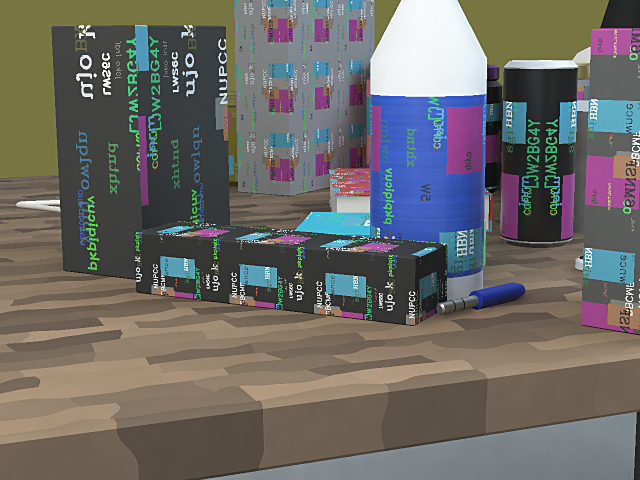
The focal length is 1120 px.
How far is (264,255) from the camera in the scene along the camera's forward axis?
2.077ft

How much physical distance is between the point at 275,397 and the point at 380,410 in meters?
0.048

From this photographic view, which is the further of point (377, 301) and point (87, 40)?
point (87, 40)

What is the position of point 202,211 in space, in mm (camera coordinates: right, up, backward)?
(-80, 19, -764)

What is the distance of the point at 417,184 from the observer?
2.084 ft

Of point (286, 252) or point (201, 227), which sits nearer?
point (286, 252)

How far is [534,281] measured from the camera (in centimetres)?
70.4

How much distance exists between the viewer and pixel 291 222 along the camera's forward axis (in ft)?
3.072

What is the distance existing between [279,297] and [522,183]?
25.4 cm

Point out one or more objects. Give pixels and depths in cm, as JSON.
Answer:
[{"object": "box", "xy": [294, 271], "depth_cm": 62.6}]

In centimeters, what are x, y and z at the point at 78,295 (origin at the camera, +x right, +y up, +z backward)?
(-14.6, -3.3, -67.5)

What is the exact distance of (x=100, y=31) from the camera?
2.292ft

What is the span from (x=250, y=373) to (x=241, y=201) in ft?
1.816

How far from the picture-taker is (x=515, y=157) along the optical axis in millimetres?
809

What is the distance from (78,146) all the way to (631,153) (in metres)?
0.351

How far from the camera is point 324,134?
1.133 meters

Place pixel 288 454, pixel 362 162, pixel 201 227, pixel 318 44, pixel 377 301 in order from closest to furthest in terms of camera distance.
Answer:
pixel 288 454
pixel 377 301
pixel 201 227
pixel 318 44
pixel 362 162

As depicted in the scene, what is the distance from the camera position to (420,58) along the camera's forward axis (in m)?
0.623
